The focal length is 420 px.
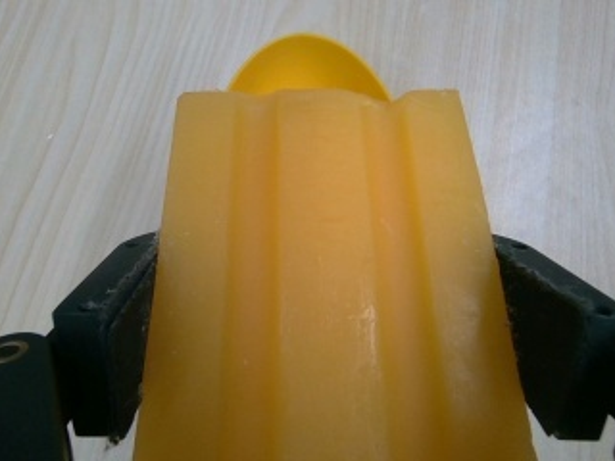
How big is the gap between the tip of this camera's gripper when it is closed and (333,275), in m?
0.034

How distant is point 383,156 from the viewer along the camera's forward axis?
9.0 cm

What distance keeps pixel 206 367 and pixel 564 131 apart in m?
0.218

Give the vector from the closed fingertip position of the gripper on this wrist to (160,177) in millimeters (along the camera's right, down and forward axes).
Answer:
(-81, -36, 104)

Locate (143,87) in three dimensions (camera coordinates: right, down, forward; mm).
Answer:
(-94, -81, 231)

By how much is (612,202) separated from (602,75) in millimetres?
69

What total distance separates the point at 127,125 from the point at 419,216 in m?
0.194

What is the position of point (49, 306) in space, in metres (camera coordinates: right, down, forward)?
(-0.131, 0.038, 0.202)

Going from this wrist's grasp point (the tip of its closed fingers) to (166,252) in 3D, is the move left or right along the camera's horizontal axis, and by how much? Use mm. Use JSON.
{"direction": "left", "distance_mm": 31}

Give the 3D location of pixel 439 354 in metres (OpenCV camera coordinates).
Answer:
(0.024, 0.022, 0.077)

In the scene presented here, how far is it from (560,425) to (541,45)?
0.221 m

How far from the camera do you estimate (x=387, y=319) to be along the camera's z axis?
0.258ft

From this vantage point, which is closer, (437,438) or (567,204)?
(437,438)

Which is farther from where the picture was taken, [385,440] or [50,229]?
[50,229]

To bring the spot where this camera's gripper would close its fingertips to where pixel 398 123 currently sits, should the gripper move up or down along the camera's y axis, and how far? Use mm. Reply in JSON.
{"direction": "up", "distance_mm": 31}

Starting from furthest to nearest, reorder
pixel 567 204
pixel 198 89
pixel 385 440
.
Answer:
pixel 198 89 → pixel 567 204 → pixel 385 440

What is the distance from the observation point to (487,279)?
82 millimetres

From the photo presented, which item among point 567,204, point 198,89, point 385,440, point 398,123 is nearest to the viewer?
point 385,440

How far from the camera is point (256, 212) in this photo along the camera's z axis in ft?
0.278

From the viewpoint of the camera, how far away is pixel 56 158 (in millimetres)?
222

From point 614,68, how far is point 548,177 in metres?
0.072

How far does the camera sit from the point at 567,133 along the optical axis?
217mm

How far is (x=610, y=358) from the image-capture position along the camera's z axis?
67mm

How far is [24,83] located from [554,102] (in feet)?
0.966

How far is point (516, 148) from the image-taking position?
0.707 feet

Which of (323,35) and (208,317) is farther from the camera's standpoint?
(323,35)

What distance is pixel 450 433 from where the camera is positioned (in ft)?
0.238
